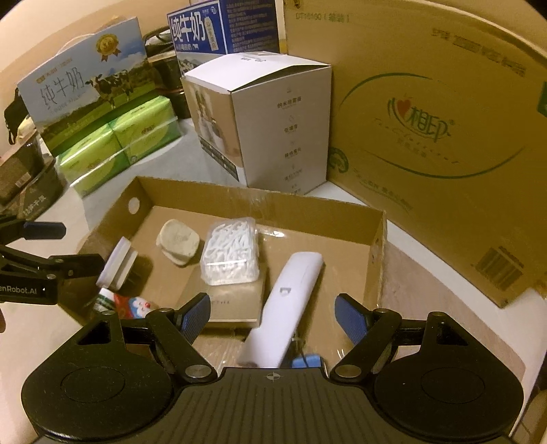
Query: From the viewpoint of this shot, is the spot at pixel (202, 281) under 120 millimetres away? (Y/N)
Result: N
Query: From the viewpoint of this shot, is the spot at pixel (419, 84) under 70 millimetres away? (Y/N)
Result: N
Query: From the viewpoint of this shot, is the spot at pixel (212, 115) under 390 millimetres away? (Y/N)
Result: Y
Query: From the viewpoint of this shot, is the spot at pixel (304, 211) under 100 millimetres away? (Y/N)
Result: N
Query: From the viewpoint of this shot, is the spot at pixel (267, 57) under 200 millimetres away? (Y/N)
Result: N
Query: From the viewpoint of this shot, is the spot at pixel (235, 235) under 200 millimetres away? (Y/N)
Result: N
